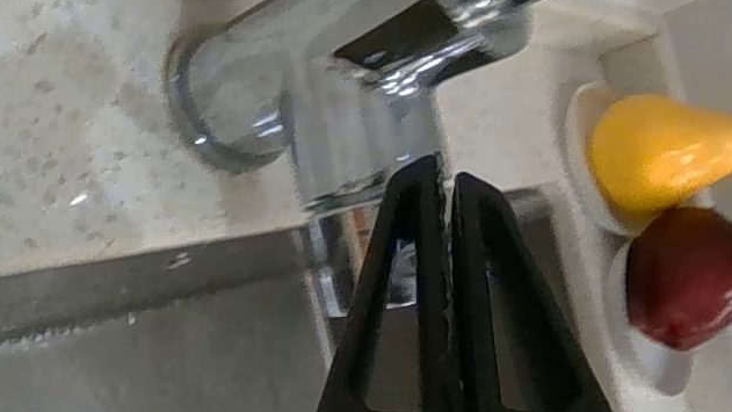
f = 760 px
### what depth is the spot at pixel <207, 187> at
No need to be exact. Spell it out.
two hundred sixty-one millimetres

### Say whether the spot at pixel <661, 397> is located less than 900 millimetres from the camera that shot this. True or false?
true

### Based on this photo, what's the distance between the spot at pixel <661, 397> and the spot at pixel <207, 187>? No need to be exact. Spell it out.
three hundred eighty millimetres

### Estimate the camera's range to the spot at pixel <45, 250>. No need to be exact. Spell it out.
two hundred ten millimetres

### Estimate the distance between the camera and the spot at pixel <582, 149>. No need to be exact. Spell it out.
four hundred eighty-eight millimetres

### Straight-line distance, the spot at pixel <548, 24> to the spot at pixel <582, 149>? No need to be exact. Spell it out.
eighty-five millimetres

